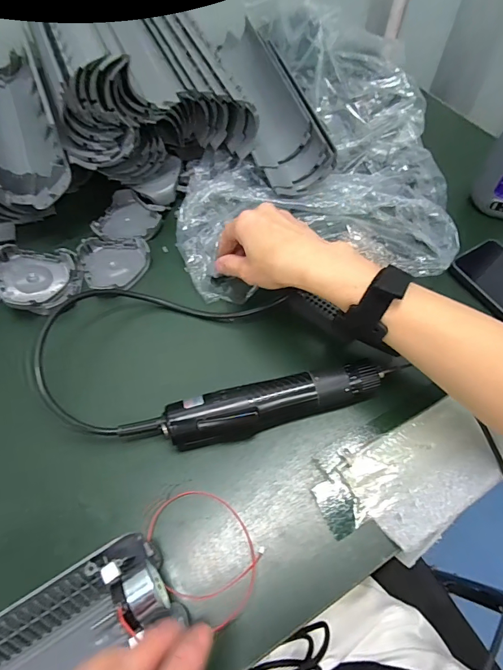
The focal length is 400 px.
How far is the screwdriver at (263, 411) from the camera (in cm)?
36.1
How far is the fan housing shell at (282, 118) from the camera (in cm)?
51.2
